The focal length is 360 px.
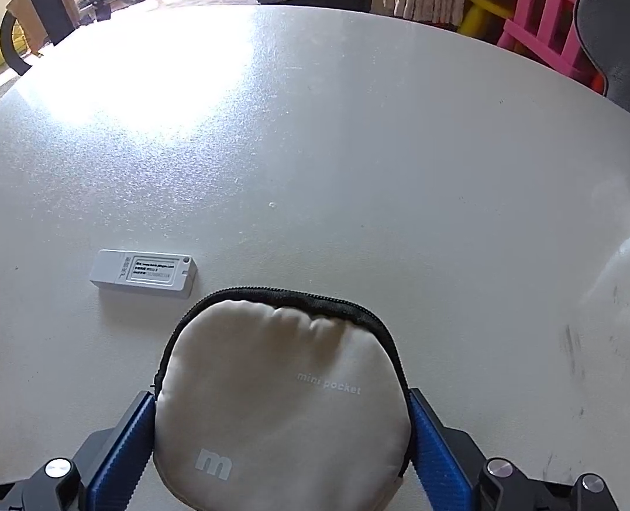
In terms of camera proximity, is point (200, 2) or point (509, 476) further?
point (200, 2)

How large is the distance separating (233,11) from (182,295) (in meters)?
0.363

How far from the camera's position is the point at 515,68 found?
29.0cm

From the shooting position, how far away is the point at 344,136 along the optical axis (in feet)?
0.726

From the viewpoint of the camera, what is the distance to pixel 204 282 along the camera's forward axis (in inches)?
6.65

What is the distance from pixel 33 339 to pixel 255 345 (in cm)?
14.8

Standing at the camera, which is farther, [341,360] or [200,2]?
[200,2]

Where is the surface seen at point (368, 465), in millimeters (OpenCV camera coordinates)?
(16, 58, 88)

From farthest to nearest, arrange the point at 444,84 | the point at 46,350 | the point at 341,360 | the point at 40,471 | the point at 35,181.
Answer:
the point at 444,84
the point at 35,181
the point at 46,350
the point at 341,360
the point at 40,471

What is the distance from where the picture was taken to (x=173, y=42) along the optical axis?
0.312m

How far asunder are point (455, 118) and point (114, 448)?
0.886 ft

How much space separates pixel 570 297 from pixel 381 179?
0.426ft

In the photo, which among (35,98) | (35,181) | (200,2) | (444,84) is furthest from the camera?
(200,2)

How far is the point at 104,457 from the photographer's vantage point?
6.6 cm

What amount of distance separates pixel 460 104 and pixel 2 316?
13.87 inches

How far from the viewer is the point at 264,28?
313 mm

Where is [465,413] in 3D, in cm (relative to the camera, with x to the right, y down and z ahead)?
(6.8, 6.7, 13.8)

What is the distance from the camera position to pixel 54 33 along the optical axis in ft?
2.596

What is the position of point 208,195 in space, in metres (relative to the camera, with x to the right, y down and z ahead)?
(-0.060, -0.035, 0.197)

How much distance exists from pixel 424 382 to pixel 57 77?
1.555 feet

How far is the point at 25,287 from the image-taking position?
169 millimetres

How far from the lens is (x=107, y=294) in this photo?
16.6 cm
